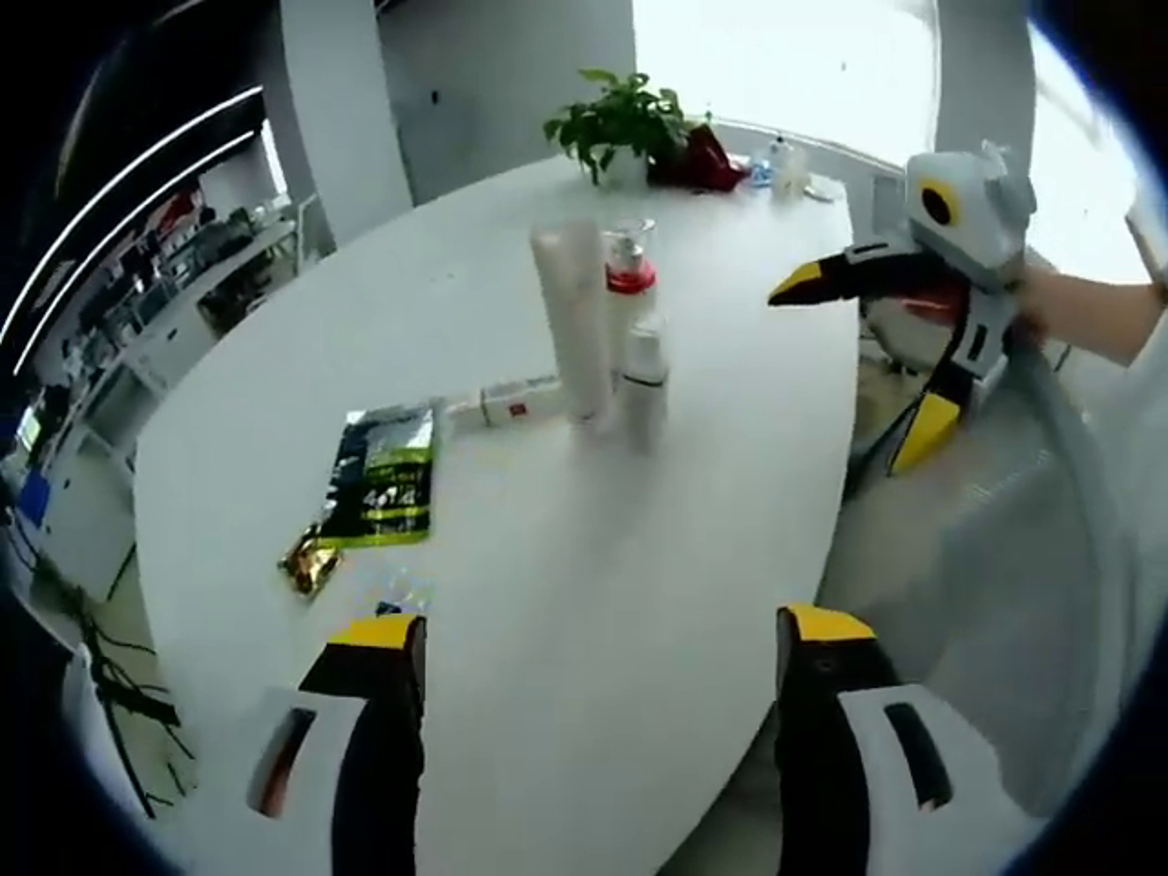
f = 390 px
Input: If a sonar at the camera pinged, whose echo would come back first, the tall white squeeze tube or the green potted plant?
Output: The tall white squeeze tube.
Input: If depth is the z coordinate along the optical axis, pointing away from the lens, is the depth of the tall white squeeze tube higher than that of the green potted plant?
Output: No.
